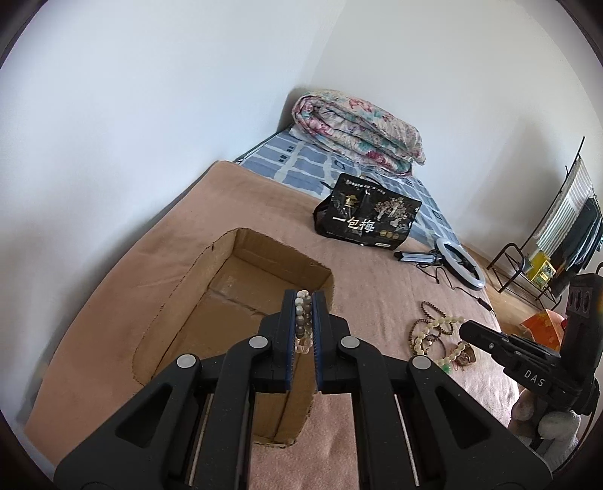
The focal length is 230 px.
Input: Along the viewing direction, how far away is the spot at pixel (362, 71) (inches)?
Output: around 48.7 in
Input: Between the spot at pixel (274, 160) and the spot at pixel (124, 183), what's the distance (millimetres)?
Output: around 605 mm
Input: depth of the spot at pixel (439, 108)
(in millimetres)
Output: around 1273 mm
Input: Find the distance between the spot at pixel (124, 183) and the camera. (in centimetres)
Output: around 26.0 cm
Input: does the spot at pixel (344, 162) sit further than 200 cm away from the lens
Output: no
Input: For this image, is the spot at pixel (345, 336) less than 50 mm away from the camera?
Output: no
